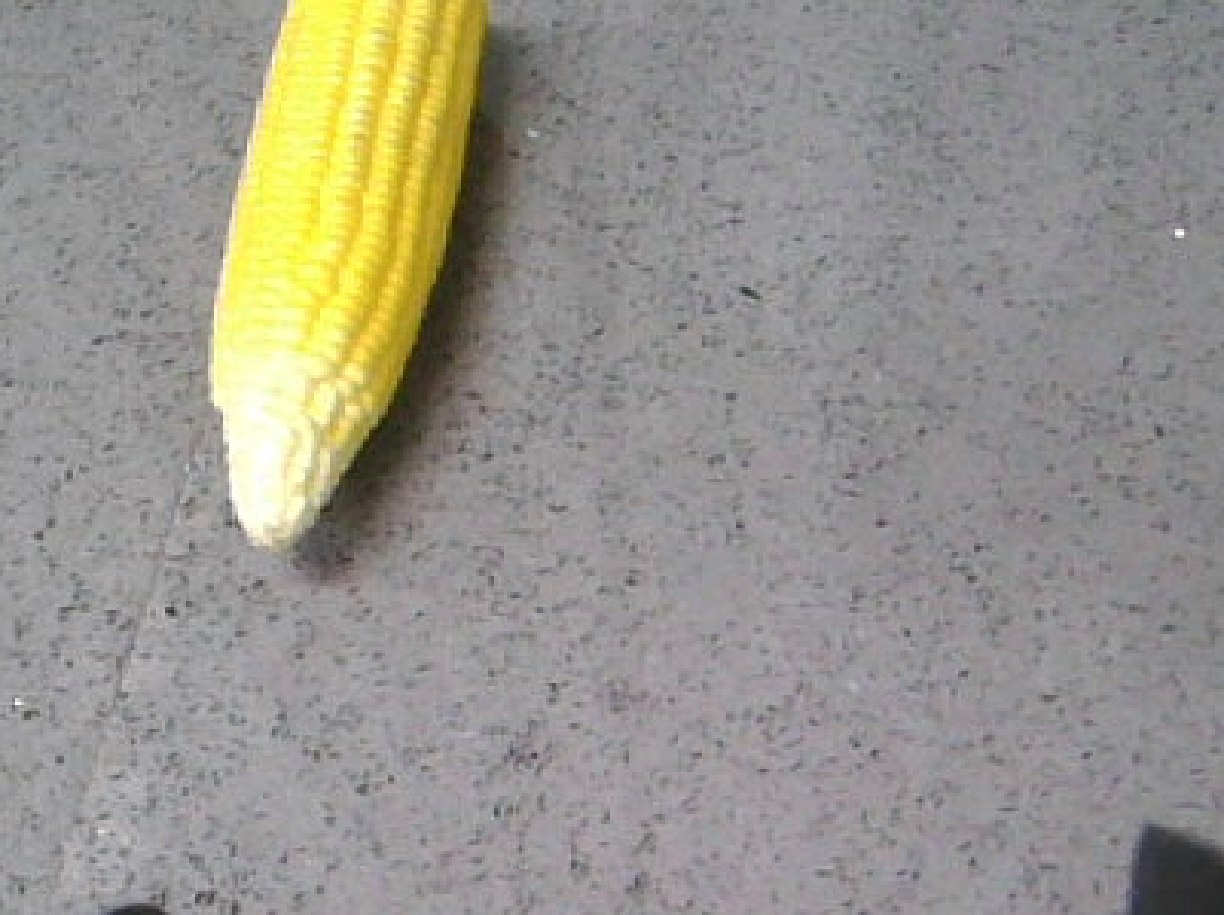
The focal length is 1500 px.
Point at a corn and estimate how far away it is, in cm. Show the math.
Pixel: (352, 175)
Opposite edges: (236, 198), (440, 249)
Size in the image = √((440 - 236)² + (249 - 198)²) = 210 px
Physical size ≈ 4.5 cm
Depth = focal length · physical size / size in the image = 1500 · 4.5 / 210 = 32.1 cm
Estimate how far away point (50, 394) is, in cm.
35.1
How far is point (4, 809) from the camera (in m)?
0.292
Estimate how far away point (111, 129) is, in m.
0.404
